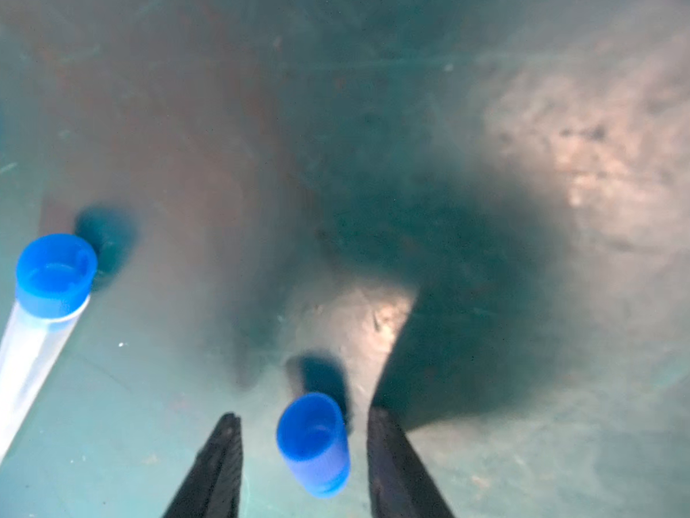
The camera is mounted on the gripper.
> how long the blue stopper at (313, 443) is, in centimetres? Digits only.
2.5
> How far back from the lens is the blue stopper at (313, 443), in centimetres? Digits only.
8.9
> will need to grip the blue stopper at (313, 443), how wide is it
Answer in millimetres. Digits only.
16
